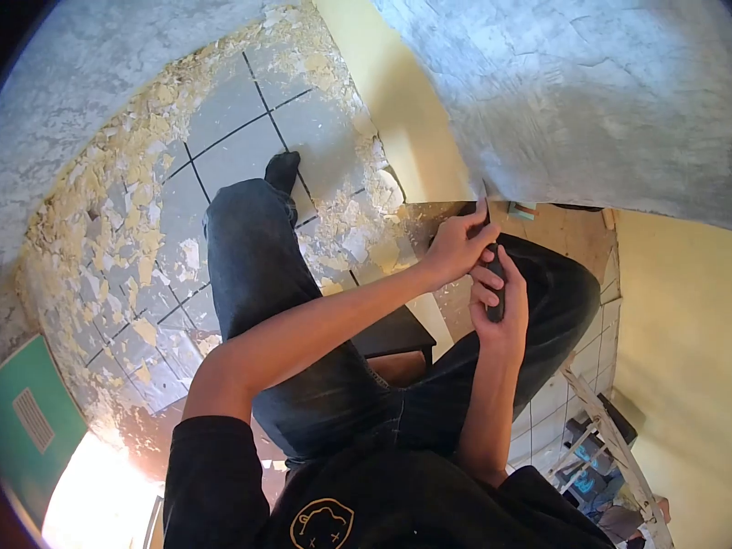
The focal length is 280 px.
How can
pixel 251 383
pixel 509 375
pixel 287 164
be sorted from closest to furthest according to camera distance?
pixel 251 383, pixel 509 375, pixel 287 164

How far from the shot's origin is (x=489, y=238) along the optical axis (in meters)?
0.333

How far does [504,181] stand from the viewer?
327 millimetres

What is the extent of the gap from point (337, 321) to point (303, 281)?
0.062 m

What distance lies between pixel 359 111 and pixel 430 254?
0.617m

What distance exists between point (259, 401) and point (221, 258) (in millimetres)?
209

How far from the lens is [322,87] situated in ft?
2.289

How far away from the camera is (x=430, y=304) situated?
885 millimetres

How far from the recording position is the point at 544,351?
0.375 metres

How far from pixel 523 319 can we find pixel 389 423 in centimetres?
26.0

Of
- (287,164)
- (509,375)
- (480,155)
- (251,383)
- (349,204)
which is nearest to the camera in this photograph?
(251,383)

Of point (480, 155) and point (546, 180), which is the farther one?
point (480, 155)

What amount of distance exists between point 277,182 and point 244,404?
63.8 cm

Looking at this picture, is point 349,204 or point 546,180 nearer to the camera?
point 546,180

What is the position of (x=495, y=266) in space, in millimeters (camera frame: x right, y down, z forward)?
(159, -11, 322)

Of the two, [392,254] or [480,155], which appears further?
[392,254]

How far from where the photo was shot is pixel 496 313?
11.52 inches

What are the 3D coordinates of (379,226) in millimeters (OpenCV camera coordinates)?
(41, -144, 831)

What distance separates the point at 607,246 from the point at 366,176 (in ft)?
3.878

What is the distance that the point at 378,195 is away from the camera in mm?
806

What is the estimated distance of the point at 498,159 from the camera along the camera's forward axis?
0.315 m

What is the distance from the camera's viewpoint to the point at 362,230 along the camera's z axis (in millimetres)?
827

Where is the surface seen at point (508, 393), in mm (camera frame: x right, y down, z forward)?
(181, 154, 304)
